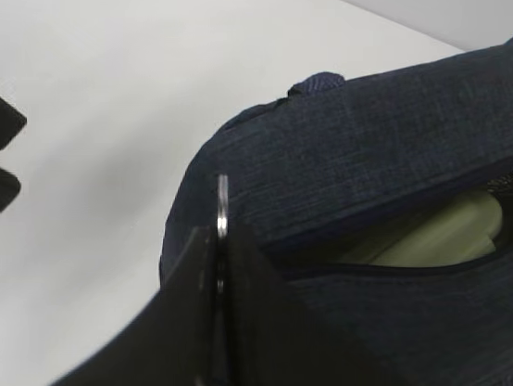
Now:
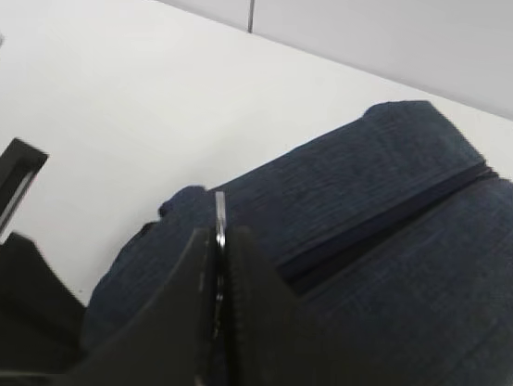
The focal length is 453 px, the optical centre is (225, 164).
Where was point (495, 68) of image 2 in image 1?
out of view
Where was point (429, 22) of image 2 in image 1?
out of view
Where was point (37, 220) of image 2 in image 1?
[109, 135]
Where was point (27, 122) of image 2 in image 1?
[103, 46]
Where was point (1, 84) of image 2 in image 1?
[80, 8]
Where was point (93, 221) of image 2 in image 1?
[163, 143]
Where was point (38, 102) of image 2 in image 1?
[115, 28]
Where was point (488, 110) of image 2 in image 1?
out of view
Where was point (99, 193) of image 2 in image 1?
[170, 119]
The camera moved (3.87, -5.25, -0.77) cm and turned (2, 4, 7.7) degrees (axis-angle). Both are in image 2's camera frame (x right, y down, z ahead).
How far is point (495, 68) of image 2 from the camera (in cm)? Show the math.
Same point in image 1: out of view, so can't triangulate
Depth by eye ≈ 52.5 cm
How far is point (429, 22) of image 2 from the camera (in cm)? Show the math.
Same point in image 1: out of view, so can't triangulate
Depth by eye ≈ 53.3 cm
